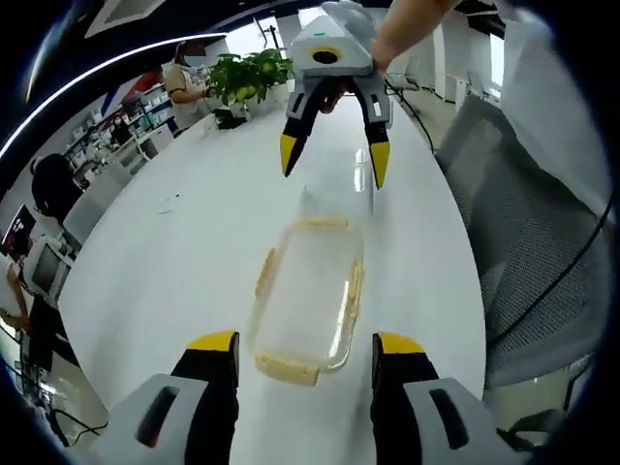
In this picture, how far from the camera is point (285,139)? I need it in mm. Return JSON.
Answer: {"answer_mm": 210}
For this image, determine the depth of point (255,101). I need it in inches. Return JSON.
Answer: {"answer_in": 27}
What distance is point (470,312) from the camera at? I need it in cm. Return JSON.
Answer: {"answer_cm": 17}
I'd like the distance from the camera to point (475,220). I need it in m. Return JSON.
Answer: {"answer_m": 0.25}
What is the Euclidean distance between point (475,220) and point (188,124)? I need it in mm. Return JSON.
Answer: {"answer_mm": 1785}
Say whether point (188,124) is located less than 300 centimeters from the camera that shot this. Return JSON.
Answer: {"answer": true}
